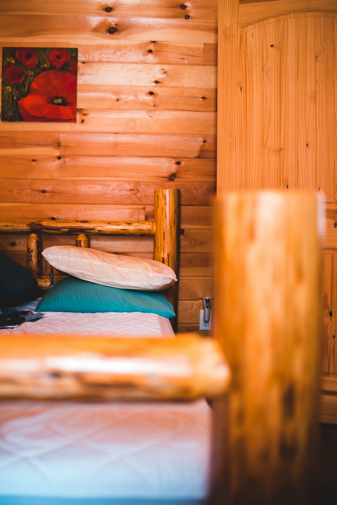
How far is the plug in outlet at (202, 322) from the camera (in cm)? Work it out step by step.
Edges: (202, 309), (202, 330)
True size ≈ 13.5 cm
Size in the image = 330 - 309 = 21 px
Focal length ≈ 320 px
Distance = focal length * true size / size in the image = 320 * 13.5 / 21 = 205.7 cm
